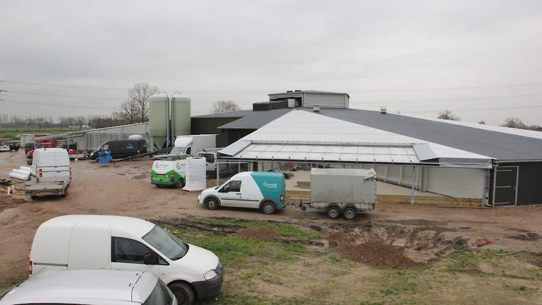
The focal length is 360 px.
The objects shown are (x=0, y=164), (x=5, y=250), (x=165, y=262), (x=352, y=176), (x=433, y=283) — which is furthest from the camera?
(x=0, y=164)

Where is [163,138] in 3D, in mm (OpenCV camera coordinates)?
(-13342, -1689, 45312)

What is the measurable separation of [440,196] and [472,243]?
26.4 feet

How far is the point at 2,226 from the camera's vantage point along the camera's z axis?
49.3ft

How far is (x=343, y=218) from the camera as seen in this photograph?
16.6 metres

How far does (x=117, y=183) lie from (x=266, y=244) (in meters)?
17.8

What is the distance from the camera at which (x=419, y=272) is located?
10102mm

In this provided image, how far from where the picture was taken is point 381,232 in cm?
1455

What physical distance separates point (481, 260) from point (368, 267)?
3613 mm

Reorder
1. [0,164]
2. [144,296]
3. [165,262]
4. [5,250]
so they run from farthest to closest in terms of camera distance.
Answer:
1. [0,164]
2. [5,250]
3. [165,262]
4. [144,296]

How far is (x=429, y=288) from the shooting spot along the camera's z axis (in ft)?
29.4

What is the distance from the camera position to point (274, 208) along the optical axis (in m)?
17.4

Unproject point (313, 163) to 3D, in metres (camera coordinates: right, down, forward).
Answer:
(2.59, 0.69, 22.22)

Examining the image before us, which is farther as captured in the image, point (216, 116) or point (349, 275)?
point (216, 116)

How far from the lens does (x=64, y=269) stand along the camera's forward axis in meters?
7.43

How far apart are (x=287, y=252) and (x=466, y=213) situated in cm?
1107

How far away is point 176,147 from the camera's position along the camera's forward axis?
109 feet

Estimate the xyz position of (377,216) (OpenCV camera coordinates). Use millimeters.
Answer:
(4995, 3013, 17141)

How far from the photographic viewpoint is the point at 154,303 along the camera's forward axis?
5387mm

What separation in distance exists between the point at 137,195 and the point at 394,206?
49.5 ft

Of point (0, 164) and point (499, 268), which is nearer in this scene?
point (499, 268)

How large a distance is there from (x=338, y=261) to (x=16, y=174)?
87.8 feet

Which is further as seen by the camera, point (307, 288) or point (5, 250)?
point (5, 250)
